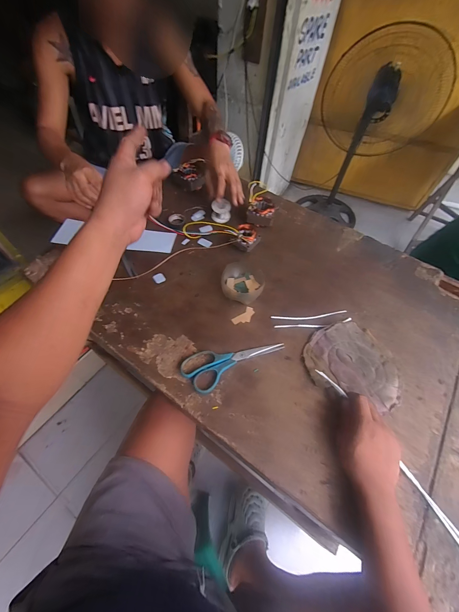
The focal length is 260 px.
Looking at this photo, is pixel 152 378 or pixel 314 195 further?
pixel 314 195

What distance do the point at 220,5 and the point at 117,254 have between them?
150.0 centimetres

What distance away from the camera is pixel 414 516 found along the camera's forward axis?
0.386 metres

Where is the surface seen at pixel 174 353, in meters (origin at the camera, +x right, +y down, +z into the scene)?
(-0.107, 0.094, 0.508)

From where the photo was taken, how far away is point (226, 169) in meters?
0.659

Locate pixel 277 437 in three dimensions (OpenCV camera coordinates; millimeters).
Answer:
(81, 220, 435)

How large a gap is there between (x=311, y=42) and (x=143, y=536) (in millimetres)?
1844

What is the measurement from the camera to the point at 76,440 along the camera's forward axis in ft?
3.257

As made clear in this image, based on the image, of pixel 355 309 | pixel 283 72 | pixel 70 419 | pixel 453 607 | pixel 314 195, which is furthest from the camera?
pixel 314 195

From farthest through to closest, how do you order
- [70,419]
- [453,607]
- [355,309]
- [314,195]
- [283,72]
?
[314,195] → [283,72] → [70,419] → [355,309] → [453,607]

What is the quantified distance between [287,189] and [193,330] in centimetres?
178.7

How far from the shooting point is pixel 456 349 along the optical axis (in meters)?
0.546

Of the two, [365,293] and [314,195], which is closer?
[365,293]

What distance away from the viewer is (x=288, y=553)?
799mm

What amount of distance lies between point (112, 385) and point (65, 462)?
30.2 centimetres

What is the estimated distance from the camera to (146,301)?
571 millimetres

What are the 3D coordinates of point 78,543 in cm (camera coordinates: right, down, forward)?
(-24.8, 39.0, 42.7)

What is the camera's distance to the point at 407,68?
1122 millimetres

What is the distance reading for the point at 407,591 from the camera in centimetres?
29.5

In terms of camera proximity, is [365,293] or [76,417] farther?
[76,417]

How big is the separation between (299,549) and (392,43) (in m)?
1.955

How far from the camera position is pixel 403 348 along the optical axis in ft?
1.757

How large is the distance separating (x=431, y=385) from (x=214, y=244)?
56.1 cm
